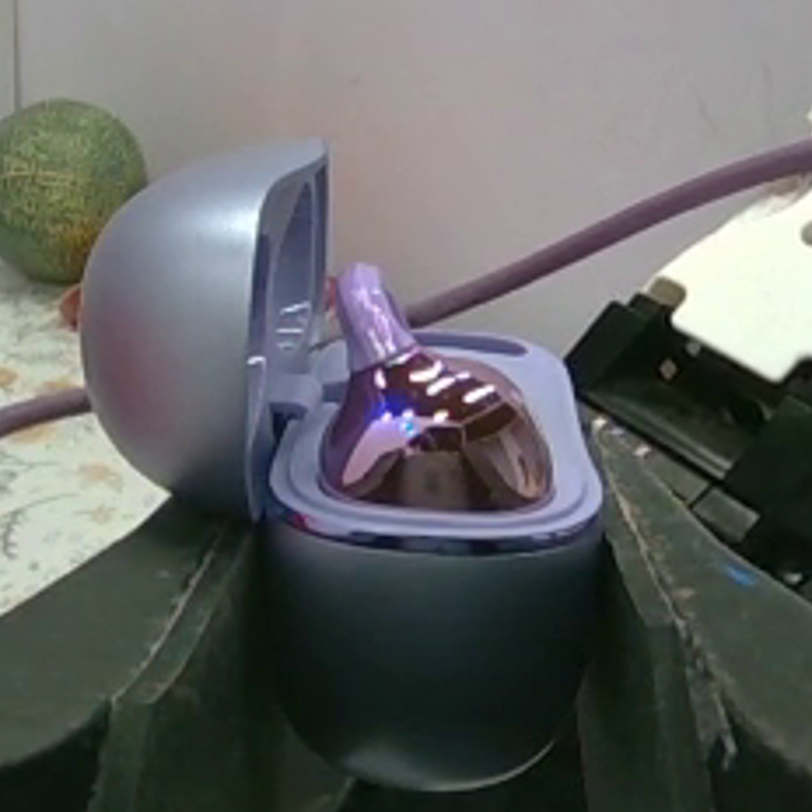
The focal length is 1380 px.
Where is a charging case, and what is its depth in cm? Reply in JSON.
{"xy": [432, 635], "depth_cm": 10.0}
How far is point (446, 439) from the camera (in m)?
0.104
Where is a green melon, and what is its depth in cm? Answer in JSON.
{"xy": [61, 162], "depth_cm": 88.7}
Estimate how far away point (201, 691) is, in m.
0.090
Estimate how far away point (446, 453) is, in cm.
10.3
